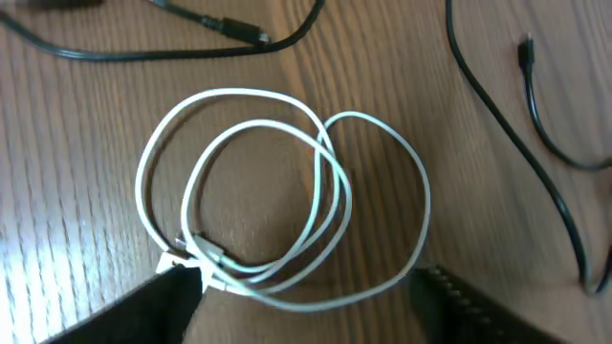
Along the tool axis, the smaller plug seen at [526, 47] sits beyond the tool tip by 0.196 m.
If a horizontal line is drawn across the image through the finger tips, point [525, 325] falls below it.
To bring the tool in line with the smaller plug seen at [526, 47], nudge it right.
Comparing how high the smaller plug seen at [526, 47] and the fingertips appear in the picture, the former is higher.
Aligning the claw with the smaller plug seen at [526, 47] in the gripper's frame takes 0.176 m to the right and 0.054 m up.
